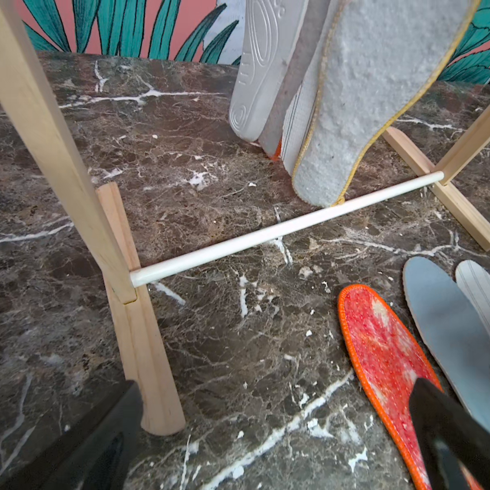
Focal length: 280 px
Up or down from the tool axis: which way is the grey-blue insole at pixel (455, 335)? down
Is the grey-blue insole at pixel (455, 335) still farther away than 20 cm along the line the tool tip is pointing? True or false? false
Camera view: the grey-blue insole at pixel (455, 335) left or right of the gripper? right
